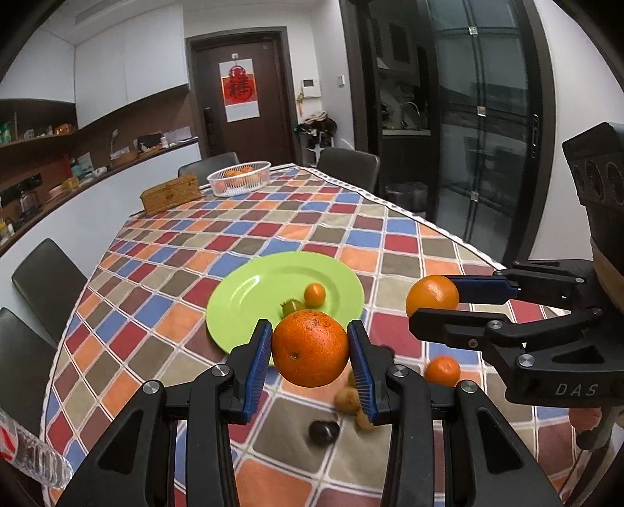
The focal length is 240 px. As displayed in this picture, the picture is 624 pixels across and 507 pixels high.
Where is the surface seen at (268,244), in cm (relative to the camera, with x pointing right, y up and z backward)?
(-8.3, 4.2, -48.7)

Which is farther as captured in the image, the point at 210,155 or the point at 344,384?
the point at 210,155

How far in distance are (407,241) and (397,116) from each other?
2695 millimetres

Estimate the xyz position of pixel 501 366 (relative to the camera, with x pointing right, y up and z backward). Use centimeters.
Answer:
(7.7, -4.1, -6.6)

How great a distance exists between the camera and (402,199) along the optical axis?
81.78 inches

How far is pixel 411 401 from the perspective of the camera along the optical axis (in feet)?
0.201

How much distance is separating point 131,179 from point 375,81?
2.118 metres

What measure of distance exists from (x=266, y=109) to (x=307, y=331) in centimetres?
254.4

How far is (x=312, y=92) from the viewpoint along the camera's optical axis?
1.933m

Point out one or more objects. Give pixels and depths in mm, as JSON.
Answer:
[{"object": "dark plum", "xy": [324, 432], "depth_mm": 171}, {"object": "wicker box", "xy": [171, 194], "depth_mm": 811}]

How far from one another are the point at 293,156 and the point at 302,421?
8.189 feet

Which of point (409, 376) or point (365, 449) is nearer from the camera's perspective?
point (409, 376)

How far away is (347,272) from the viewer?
1.159ft

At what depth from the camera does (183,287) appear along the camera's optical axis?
39.3 centimetres

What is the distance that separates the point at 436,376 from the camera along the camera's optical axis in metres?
0.191

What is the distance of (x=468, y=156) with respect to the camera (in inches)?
40.62

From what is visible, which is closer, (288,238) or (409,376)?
(409,376)

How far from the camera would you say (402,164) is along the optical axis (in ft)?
6.860
